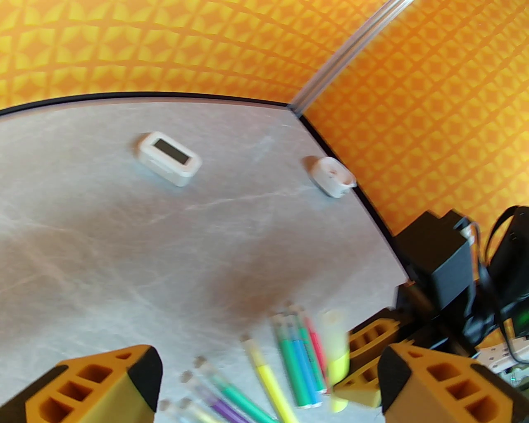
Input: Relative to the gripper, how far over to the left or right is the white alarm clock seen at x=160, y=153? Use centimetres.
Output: Left: 12.2 centimetres.
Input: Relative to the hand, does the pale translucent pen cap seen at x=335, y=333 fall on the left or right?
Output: Right.
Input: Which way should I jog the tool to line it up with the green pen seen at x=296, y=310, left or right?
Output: Right.
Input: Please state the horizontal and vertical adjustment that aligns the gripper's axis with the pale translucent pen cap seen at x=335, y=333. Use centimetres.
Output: Right: 4.8 centimetres and down: 4.2 centimetres.
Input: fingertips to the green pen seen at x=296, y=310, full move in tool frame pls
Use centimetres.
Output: Right: 6.0 centimetres, down: 19.6 centimetres and forward: 21.2 centimetres.
